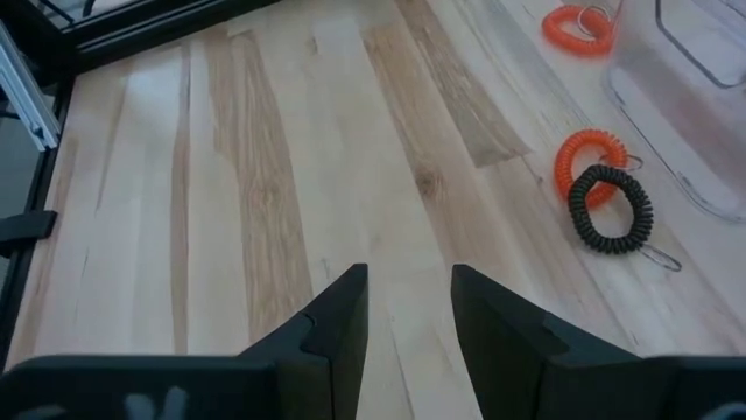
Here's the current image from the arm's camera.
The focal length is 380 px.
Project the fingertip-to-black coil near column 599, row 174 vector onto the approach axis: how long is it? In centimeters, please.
12.6 centimeters
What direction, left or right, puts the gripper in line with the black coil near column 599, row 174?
Right
